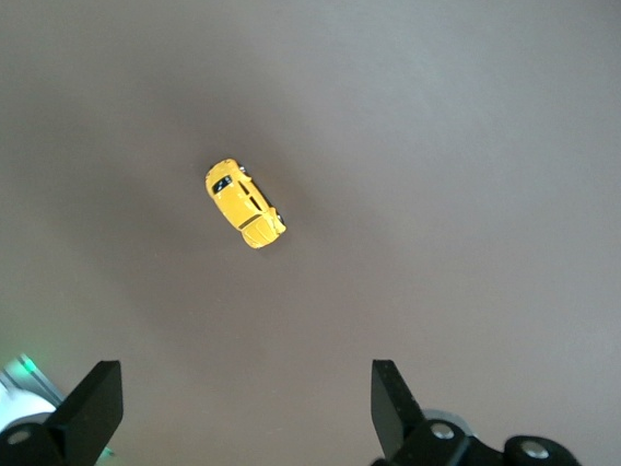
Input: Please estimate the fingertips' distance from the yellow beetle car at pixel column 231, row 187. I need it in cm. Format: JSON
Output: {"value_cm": 29.8}
